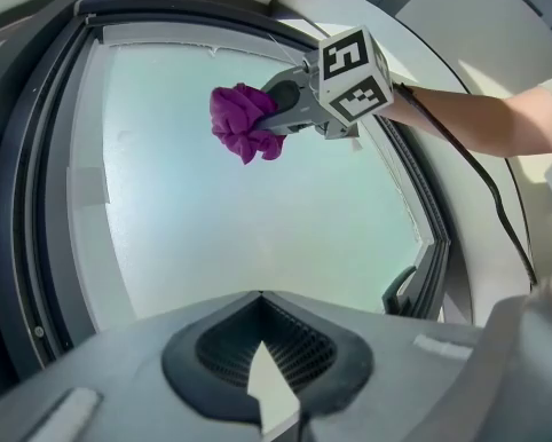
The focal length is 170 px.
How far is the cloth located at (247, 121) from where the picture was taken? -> I'd say 20.6 cm.
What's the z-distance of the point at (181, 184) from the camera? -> That's 19.0 cm.
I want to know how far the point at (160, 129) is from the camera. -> About 18.9 cm from the camera.
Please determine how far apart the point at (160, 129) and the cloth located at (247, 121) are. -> It's about 12.4 cm.
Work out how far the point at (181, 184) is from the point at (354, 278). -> About 31.8 cm apart.
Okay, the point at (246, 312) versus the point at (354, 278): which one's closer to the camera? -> Should be the point at (246, 312).
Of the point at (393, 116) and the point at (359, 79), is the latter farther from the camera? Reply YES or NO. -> NO.
